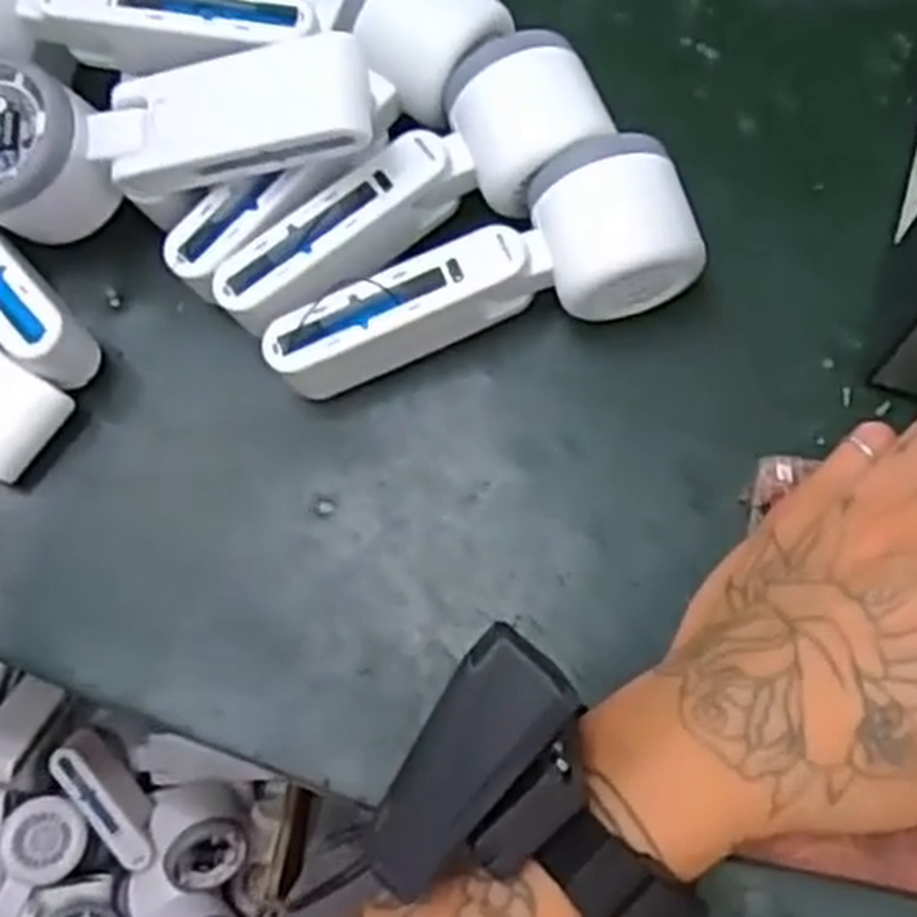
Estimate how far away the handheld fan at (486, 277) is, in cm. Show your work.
Edge pixels: (295, 393), (678, 172)
Actual size: about 17.1 cm
Size in pixels = sqrt((678 - 295)^2 + (393 - 172)^2) = 442 px
Focal length: about 1080 px
Distance from the camera = focal length * actual size / size in pixels = 1080 * 17.1 / 442 = 41.8 cm
